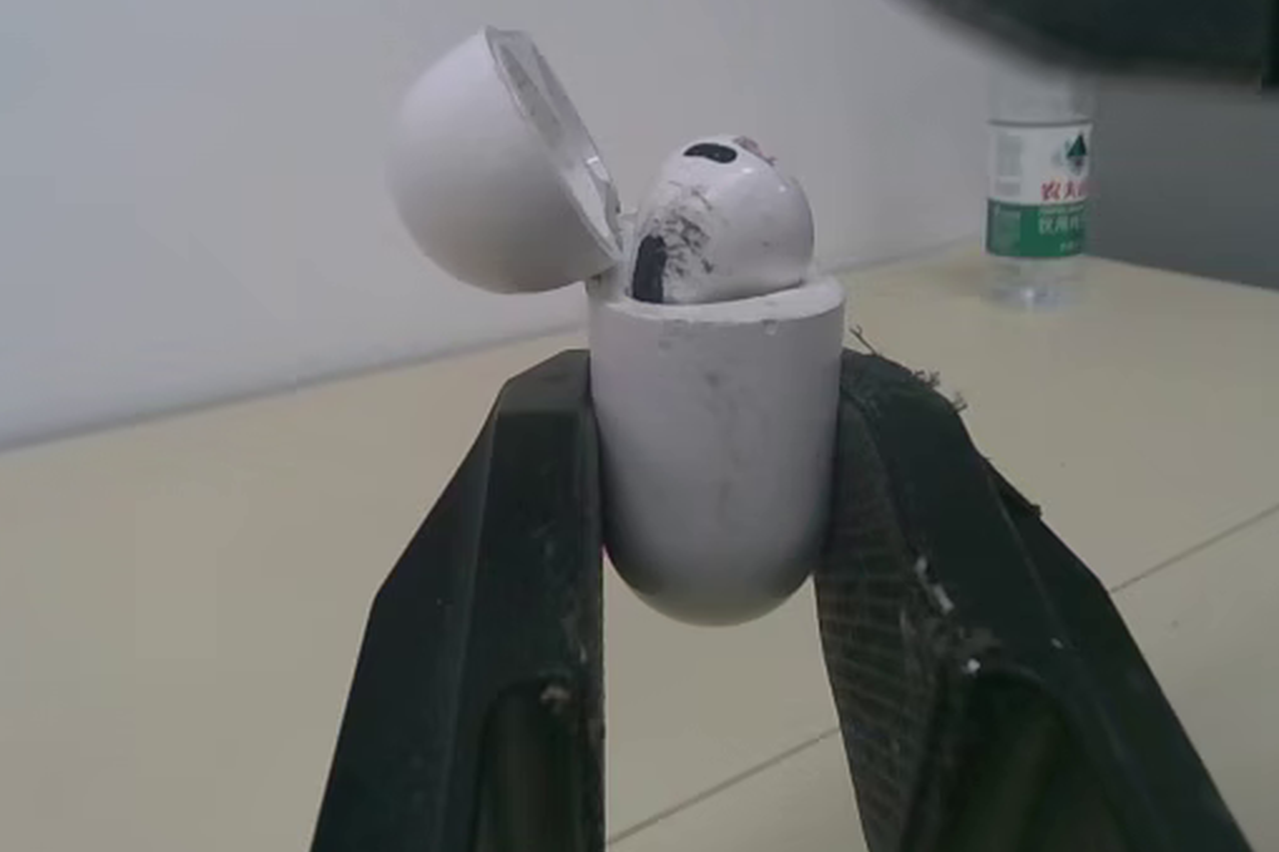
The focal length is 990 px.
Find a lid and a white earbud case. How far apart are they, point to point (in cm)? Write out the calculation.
Lid: at (486, 159), depth ~ 7.2 cm
White earbud case: at (714, 423), depth ~ 7.4 cm
Gap across the image ~ 2.6 cm
Depth gap = 7.4 - 7.2 = 0.2 cm
Distance = sqrt(gap across the image**2 + depth gap**2) = sqrt(2.6**2 + 0.2**2) = 2.6 cm
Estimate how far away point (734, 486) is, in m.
0.076
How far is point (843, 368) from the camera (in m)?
0.083
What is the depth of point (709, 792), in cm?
26.9
